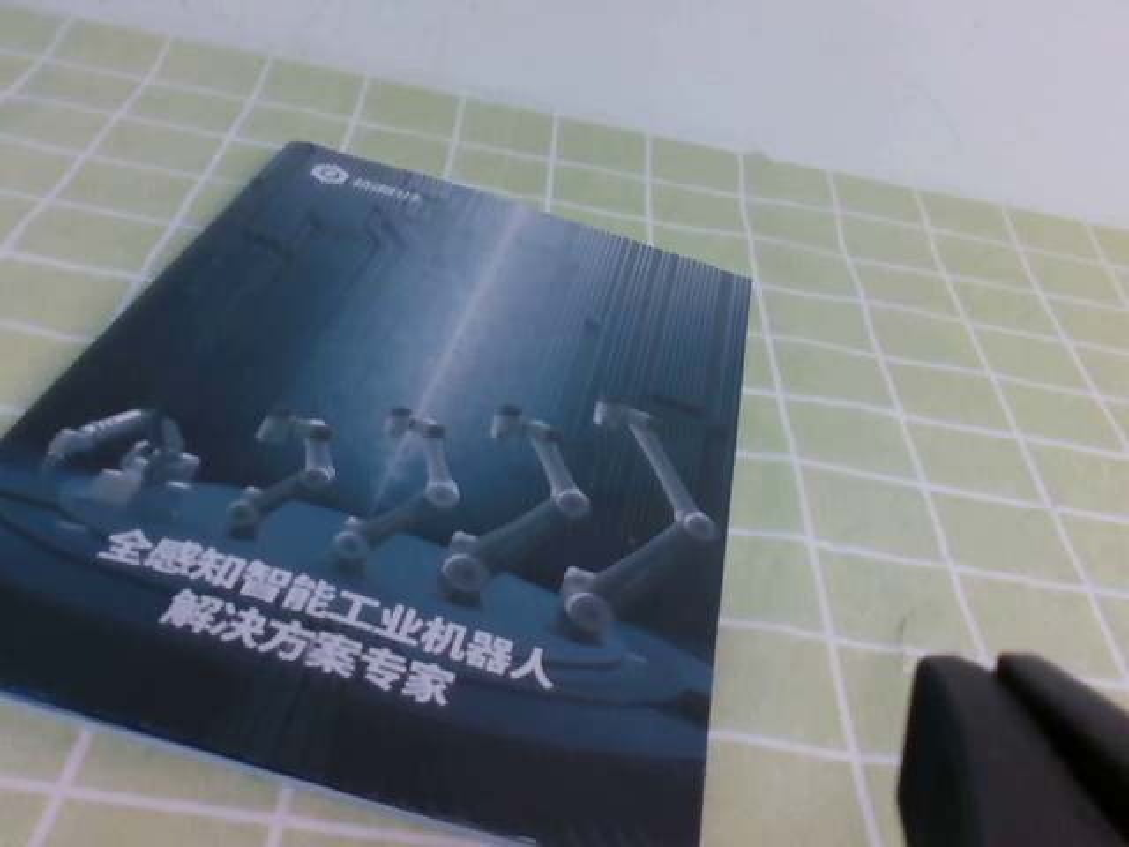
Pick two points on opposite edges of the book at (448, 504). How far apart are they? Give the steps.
Physical size ≈ 21.3 cm
Edge pixels: (52, 386), (719, 586)
Size in pixels = sqrt((719 - 52)^2 + (586 - 386)^2) = 696 px
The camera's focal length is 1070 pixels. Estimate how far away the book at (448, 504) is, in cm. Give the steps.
Distance from the camera = focal length * physical size / size in pixels = 1070 * 21.3 / 696 = 32.7 cm
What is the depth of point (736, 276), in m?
0.472
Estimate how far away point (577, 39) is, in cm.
53.4
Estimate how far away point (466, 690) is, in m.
0.279
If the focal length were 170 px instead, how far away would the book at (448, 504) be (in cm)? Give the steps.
Distance from the camera = focal length * physical size / size in pixels = 170 * 21.3 / 696 = 5.2 cm
